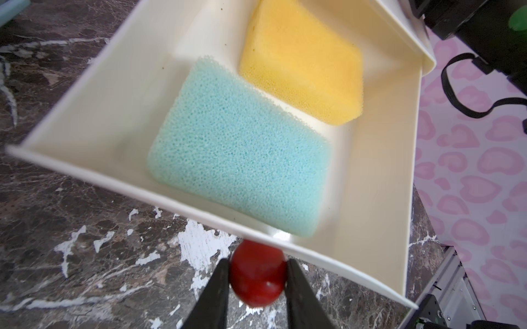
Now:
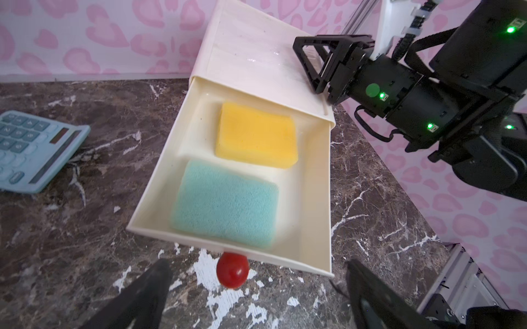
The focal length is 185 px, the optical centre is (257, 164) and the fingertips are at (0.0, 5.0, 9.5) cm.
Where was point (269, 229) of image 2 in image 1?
[313, 208]
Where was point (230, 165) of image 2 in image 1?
[263, 93]
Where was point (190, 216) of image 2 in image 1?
[189, 161]
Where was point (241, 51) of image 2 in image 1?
out of view
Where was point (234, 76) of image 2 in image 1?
out of view
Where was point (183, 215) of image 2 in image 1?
[177, 156]
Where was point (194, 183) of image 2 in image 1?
[204, 101]
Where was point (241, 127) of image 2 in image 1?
[290, 34]
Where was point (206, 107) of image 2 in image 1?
out of view
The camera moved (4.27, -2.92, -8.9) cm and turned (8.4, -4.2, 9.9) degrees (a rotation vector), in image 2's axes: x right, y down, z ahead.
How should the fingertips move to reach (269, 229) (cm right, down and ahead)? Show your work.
Match in image 1: (313, 208)
Lens distortion: small
Without the rotation = (313, 208) rotated by (-8.4, 4.2, -9.9) degrees = (341, 227)
Shift in x = 341 - 269 = 72 px
Pixels from centre = 341 - 257 = 84 px
Depth = (focal length × move right - pixels from centre × move ahead) / shift = (185 × 4.27 - 84 × (-8.9)) / 72 = (789.95 - (-747.6)) / 72 = 1537.55 / 72 = 21.4 cm
Right of the camera ≈ 1.4 cm
Down from the camera ≈ 7.0 cm
Offset = (right, down, depth) - fingertips = (1.4, 7.0, 21.4) - (0.0, 5.0, 9.5) = (1.4, 2.0, 11.9) cm
Is that point where the fingertips would close? no
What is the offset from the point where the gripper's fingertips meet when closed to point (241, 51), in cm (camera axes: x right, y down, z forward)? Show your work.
Match in image 1: out of view, so can't triangulate
Depth by eye ≈ 24.4 cm
Right of the camera ≈ -2.1 cm
Down from the camera ≈ -13.9 cm
Offset = (right, down, depth) - fingertips = (-2.1, -13.9, 24.4) - (0.0, 5.0, 9.5) = (-2.1, -18.9, 14.9) cm
Is that point where the fingertips would close? no
